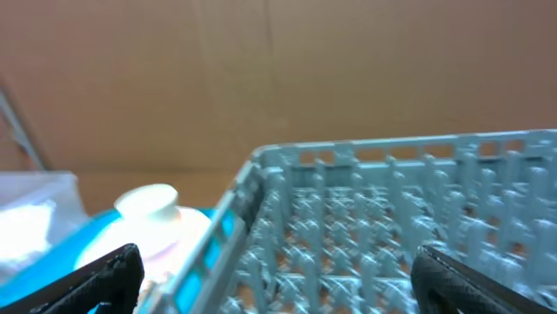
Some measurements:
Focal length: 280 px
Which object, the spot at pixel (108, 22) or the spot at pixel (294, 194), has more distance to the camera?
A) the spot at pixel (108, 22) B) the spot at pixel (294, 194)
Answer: A)
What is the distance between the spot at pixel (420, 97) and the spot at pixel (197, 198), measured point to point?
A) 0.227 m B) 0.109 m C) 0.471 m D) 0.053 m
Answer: C)
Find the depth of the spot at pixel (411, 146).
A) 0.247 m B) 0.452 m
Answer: B)
